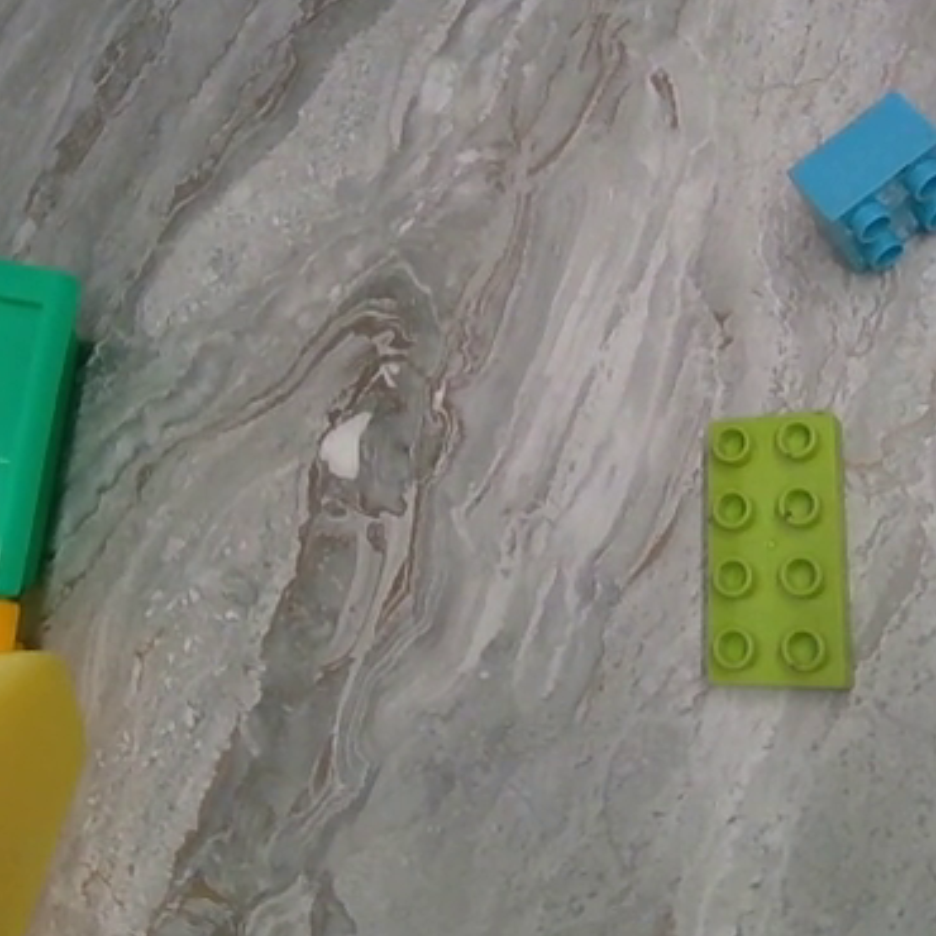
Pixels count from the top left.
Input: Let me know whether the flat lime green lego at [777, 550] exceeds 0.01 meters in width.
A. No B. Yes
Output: B. Yes
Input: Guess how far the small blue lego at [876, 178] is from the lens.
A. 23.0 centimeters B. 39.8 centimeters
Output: A. 23.0 centimeters
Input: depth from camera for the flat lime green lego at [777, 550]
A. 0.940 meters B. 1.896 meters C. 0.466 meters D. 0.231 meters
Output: D. 0.231 meters
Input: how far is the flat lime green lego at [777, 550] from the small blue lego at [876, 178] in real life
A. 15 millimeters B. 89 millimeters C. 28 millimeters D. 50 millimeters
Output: B. 89 millimeters
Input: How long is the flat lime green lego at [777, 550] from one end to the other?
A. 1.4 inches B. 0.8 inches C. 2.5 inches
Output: C. 2.5 inches
